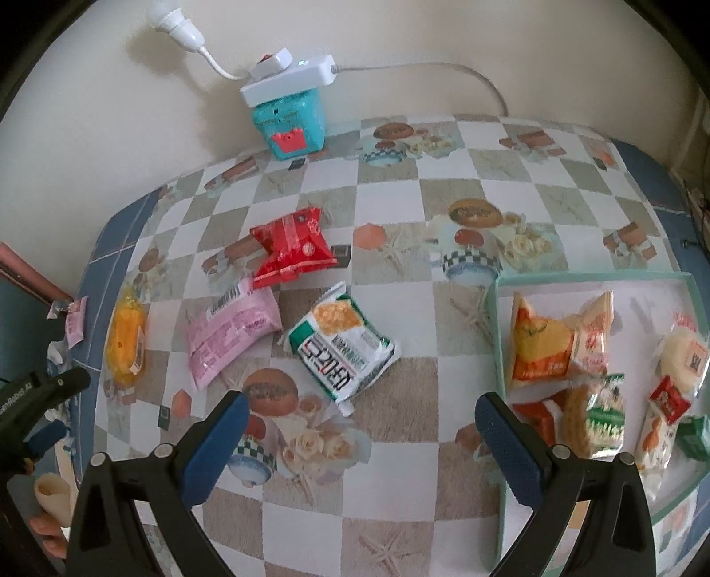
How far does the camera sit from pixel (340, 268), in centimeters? around 23.3 cm
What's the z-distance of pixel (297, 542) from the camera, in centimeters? around 15.1 cm
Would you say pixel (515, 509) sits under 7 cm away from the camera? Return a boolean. false
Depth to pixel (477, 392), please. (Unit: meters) around 0.174 m
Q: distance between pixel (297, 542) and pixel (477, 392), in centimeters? around 18.1 cm
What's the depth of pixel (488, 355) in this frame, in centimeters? around 18.2 cm
